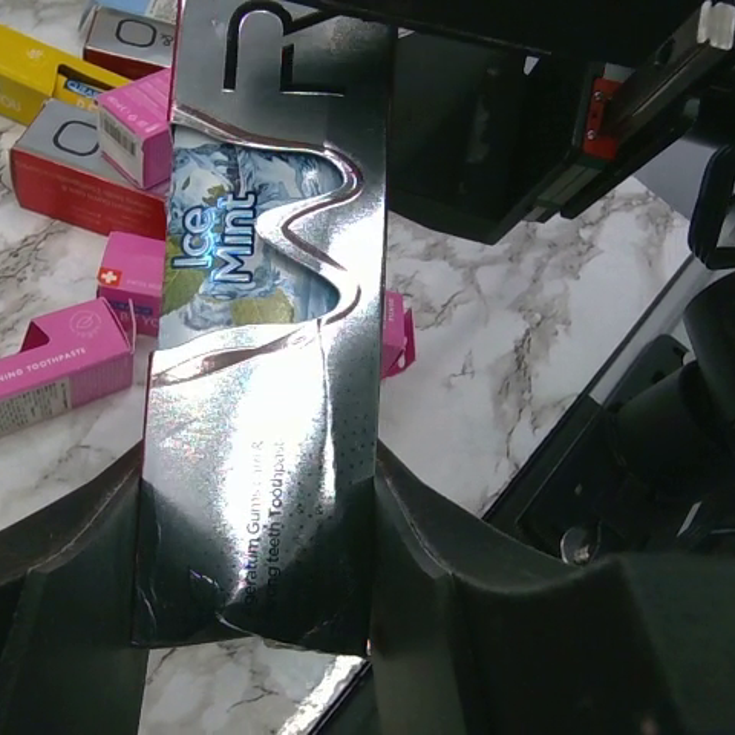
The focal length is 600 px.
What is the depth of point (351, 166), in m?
0.124
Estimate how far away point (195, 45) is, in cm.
12.7
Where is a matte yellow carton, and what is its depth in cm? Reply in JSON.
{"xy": [6, 72], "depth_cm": 33.8}
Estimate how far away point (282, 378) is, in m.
0.116
